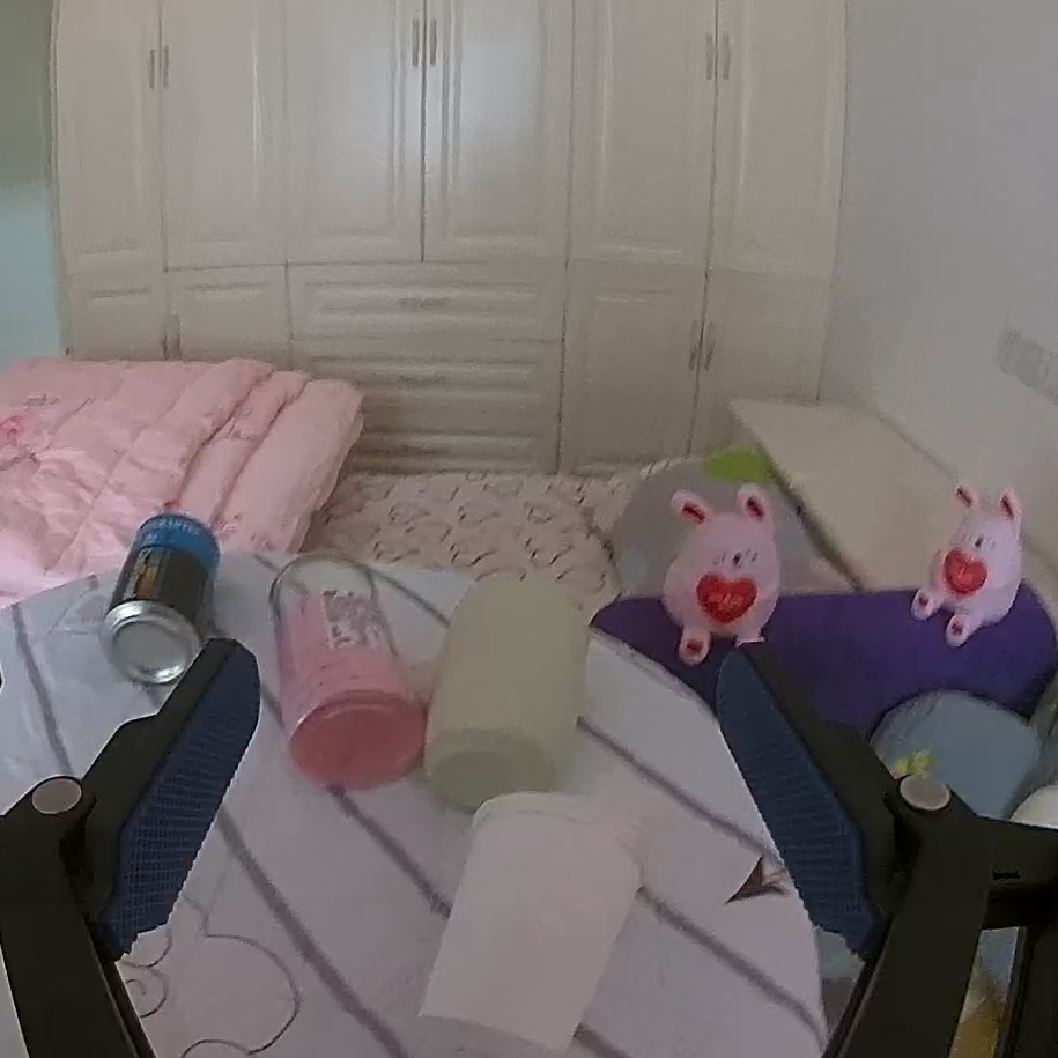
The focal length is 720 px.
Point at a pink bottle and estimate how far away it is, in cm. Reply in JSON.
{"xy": [354, 714], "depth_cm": 31.3}
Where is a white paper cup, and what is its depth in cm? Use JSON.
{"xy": [546, 890], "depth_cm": 21.8}
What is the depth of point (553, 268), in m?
1.91
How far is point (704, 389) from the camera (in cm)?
201.1
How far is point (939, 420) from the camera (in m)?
1.33
